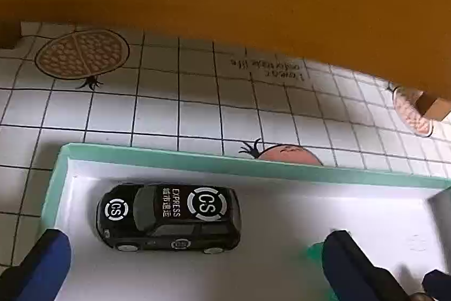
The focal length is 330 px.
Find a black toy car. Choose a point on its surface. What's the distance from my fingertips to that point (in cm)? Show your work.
Where the fingertips would meet: at (193, 226), depth ≈ 13.1 cm
Black toy car: at (169, 217), depth ≈ 15.5 cm
Forward = object depth − fingertip depth = 15.5 − 13.1 = 2.4 cm
Right of the fingertips ≈ -1.2 cm
Down from the fingertips ≈ 0.2 cm
Total distance = √(forward² + right² + down²) = √(2.4² + (-1.2)² + 0.2²) = 2.7 cm
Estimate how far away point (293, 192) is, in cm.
20.3
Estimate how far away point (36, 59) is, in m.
0.235
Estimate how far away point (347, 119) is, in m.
0.265
